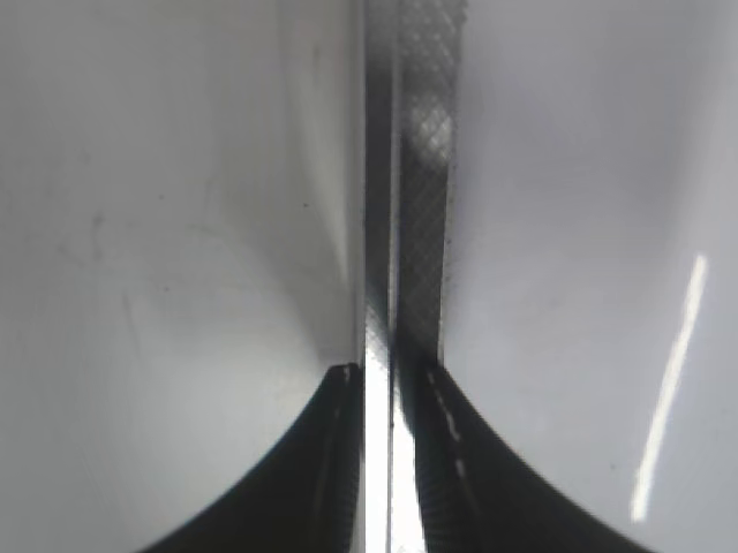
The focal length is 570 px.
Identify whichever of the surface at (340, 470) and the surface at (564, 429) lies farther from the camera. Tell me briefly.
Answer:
I'd go with the surface at (564, 429).
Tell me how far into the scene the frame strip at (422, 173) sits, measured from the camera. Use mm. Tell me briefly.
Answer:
106 millimeters or so.
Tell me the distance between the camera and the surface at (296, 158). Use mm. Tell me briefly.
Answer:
Roughly 109 millimeters.
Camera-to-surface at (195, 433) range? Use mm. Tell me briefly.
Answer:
The surface at (195, 433) sits about 135 millimeters away.
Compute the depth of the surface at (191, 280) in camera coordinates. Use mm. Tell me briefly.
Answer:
I'd estimate 119 millimeters.
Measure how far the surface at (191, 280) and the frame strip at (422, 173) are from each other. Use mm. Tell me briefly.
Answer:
Estimated: 53 millimeters.
